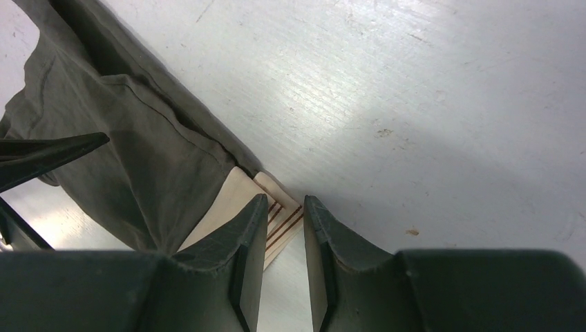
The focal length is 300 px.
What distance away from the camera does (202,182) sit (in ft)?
0.568

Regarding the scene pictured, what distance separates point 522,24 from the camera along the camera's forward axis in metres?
0.086

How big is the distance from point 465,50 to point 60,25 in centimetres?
21.2

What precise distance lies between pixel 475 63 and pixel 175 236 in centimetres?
18.5

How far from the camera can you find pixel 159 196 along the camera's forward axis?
0.631 feet

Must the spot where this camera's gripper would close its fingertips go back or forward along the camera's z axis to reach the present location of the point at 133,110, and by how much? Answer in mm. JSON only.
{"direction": "forward", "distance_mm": 29}

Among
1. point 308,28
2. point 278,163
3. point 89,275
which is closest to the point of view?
point 89,275

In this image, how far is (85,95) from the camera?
0.624 ft

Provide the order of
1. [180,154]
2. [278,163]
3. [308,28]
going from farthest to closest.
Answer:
[180,154] → [278,163] → [308,28]

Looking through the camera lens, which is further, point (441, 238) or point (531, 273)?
point (441, 238)

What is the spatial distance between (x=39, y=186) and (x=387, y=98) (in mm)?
394

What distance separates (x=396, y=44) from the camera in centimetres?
10.5

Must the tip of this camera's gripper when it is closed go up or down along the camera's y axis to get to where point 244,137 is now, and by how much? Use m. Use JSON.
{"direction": "up", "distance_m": 0.033}

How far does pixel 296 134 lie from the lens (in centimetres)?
14.0

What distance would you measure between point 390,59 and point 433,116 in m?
0.026

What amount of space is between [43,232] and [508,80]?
1.697 ft

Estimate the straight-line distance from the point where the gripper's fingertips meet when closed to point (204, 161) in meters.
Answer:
0.054

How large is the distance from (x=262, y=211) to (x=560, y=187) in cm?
10.6

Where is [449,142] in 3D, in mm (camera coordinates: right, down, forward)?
(58, -8, 108)

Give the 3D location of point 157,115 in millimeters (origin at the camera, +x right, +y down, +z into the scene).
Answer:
(-76, -29, 172)

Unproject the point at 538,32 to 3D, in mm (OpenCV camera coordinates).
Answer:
(71, -38, 85)

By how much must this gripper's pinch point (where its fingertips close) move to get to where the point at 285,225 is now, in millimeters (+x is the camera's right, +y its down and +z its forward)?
(0, 13, 10)

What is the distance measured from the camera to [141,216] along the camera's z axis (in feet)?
0.722

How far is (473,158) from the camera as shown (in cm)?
10.6

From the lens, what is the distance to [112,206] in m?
0.229

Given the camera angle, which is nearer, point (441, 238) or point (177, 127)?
point (441, 238)
